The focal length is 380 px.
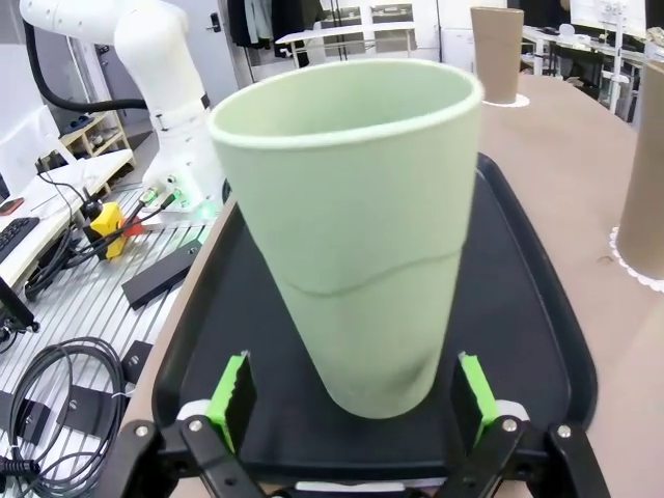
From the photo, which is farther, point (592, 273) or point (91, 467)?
point (91, 467)

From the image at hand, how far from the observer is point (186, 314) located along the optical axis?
0.259 meters

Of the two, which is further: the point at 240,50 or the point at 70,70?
the point at 240,50

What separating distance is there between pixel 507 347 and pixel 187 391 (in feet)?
0.668

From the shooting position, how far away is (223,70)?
11.167 ft

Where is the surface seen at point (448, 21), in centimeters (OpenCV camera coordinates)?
(117.7, -241.1, 316.7)

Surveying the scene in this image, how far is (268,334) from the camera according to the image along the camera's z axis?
0.248m

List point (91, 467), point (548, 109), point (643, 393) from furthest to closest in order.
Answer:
point (548, 109), point (91, 467), point (643, 393)

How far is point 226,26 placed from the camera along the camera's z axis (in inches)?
123.28

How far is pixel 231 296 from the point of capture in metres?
0.281

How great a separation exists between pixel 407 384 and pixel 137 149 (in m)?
3.962

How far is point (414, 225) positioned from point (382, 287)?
0.025 meters

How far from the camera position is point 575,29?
2.035 m

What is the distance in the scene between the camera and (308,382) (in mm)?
214

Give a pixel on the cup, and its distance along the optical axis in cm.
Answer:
(358, 239), 9.6 cm

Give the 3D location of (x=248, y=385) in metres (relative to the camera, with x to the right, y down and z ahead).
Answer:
(-0.031, 0.047, 0.129)

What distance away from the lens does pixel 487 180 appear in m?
0.350

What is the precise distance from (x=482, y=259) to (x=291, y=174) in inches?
8.78
